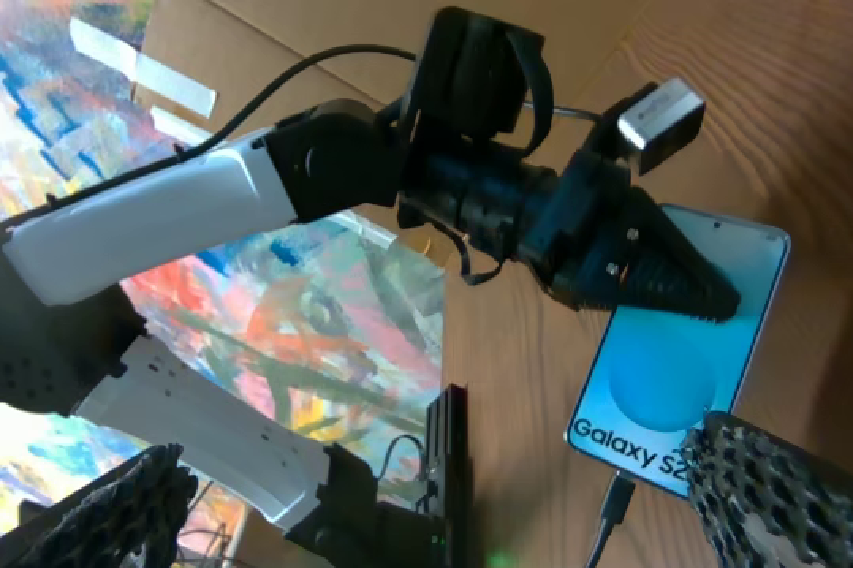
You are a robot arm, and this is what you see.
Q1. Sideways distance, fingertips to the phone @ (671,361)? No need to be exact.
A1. Right: 13 cm.

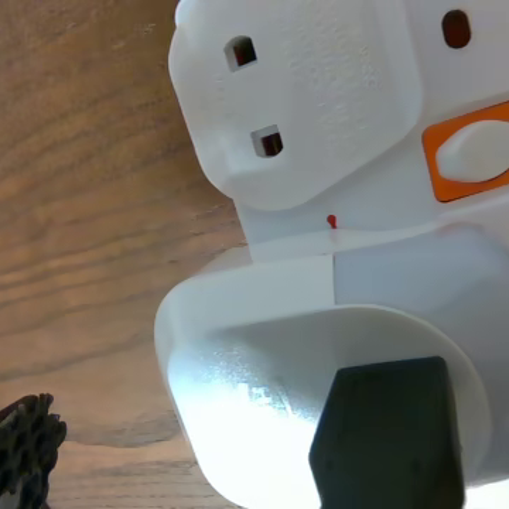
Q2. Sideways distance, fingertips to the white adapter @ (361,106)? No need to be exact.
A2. Right: 2 cm.

